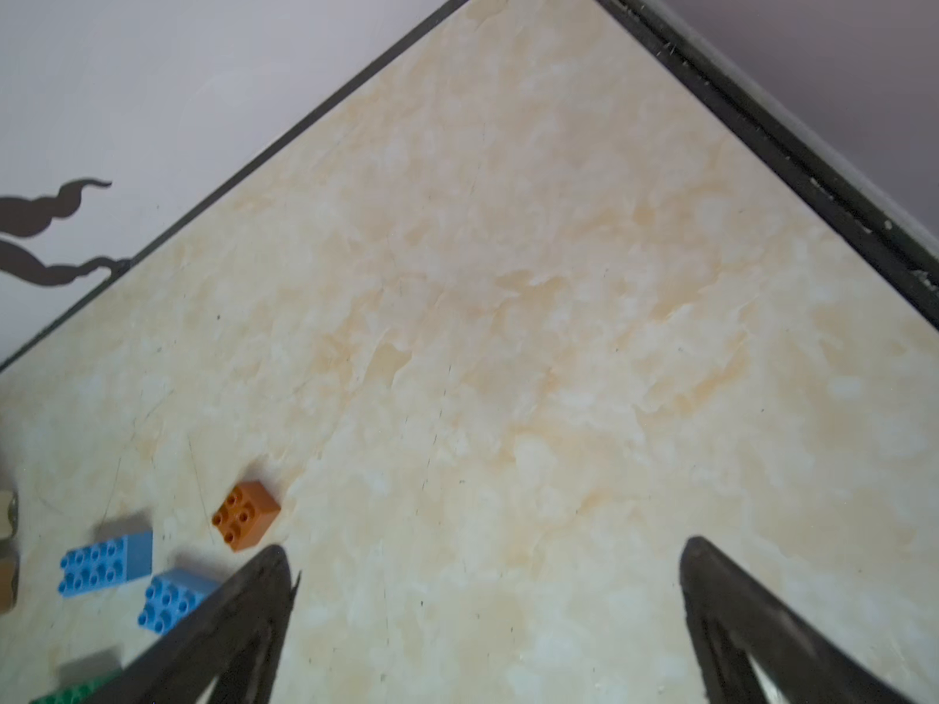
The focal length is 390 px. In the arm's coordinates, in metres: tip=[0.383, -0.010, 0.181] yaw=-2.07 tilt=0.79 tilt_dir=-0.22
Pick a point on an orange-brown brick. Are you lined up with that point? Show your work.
Orange-brown brick: at (244, 517)
Spot straight below the gripper: (556, 502)
Error right in the picture ≈ -0.218 m
Error up in the picture ≈ -0.014 m
Picture right, in the arm's axes = (cos(yaw), sin(yaw)) = (cos(-2.07), sin(-2.07)) = (-0.479, -0.878)
Picture up, in the arm's axes = (-sin(yaw), cos(yaw)) = (0.878, -0.479)
Move = error right · picture right + error up · picture up = -0.218 · (-0.479, -0.878) + (-0.014) · (0.878, -0.479) = (0.092, 0.198) m
Goal = tip + move = (0.383, -0.010) + (0.092, 0.198) = (0.475, 0.188) m
Length of the move = √(0.092² + 0.198²) = 0.218 m
Lined up (within 0.02 m)? 0.218 ≥ 0.02, so no
